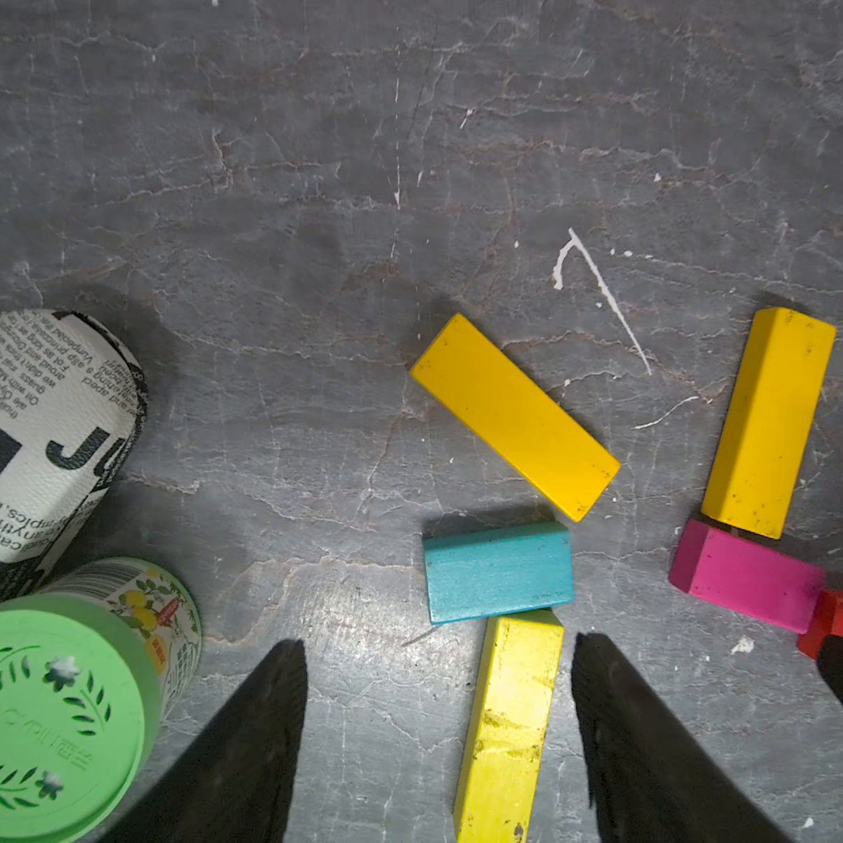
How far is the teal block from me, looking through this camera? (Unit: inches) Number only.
7.6
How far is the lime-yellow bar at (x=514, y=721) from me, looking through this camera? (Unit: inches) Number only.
7.7
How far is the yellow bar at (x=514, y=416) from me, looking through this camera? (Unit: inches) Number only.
7.6
